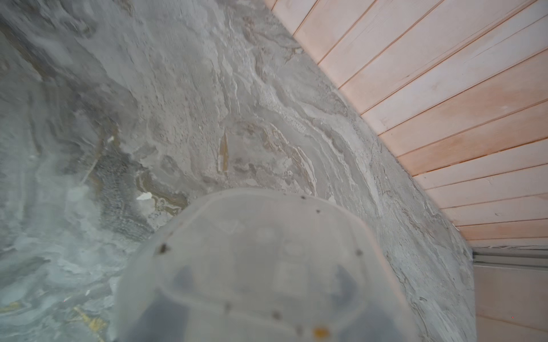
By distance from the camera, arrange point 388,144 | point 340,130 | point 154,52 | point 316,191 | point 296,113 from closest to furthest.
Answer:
point 154,52 < point 316,191 < point 296,113 < point 340,130 < point 388,144

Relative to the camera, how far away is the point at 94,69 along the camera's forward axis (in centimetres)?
20.3

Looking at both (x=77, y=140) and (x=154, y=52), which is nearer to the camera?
(x=77, y=140)

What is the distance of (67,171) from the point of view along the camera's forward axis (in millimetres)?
169

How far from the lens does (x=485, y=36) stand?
0.926 ft

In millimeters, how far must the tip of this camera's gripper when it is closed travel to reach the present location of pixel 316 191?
219

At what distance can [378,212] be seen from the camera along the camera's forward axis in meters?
0.35

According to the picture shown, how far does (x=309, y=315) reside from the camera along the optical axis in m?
0.16

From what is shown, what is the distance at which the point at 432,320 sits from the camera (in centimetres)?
33.5

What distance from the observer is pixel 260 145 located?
273mm

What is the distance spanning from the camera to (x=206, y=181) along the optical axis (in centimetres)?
22.3

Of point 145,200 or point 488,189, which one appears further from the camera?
point 488,189

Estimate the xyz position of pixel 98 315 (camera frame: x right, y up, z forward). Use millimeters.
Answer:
(-131, -109, 152)

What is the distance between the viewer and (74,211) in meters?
0.16

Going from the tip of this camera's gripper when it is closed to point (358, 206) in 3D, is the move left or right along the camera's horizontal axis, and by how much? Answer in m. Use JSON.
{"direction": "right", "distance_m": 0.164}

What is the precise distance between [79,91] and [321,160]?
316 mm

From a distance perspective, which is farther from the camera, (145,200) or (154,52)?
(154,52)

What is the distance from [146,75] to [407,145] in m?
0.52

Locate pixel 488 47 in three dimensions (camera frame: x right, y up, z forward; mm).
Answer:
(340, 170, 287)

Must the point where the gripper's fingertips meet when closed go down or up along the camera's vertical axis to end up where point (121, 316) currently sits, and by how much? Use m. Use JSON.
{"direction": "down", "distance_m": 0.061}

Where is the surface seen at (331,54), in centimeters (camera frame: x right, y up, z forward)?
(14.3, 22.2, 39.6)

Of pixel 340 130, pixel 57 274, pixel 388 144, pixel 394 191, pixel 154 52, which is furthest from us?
pixel 388 144

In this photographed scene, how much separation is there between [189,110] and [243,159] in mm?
88

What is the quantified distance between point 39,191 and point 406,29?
51.1 centimetres

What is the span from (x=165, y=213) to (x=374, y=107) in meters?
0.45

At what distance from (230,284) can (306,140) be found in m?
0.23

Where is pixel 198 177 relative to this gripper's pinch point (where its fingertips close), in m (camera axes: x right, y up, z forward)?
(-0.075, 0.042, 0.125)
